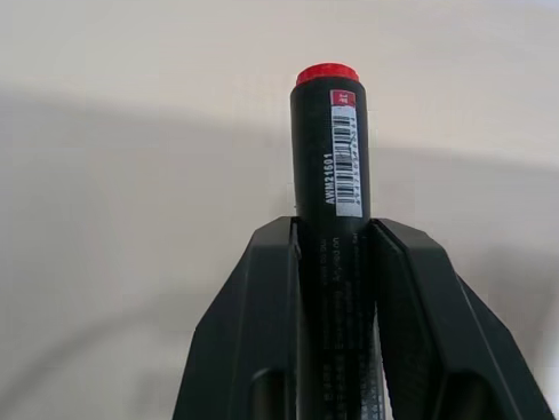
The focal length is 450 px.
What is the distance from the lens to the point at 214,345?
0.212ft

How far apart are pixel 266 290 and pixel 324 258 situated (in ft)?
0.080

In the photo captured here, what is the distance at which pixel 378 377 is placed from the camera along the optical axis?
8.7 centimetres

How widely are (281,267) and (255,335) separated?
0.013 metres

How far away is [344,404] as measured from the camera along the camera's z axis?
0.085 metres

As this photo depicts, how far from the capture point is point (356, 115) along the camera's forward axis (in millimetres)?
98

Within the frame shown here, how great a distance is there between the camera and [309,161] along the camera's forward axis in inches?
3.78

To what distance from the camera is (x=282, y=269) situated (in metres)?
0.073

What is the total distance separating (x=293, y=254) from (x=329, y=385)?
28mm

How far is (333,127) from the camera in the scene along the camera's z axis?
0.314ft

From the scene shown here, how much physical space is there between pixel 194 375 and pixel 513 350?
45 mm

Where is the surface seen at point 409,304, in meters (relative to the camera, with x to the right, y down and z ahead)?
(0.020, 0.015, 0.069)

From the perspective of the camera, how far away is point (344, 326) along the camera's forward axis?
89 mm

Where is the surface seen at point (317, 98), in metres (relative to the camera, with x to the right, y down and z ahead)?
(0.008, -0.024, 0.098)

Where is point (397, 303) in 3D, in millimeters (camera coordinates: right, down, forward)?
(20, 16, 76)

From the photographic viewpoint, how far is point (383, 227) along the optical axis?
0.090m

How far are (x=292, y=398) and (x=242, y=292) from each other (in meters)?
0.017
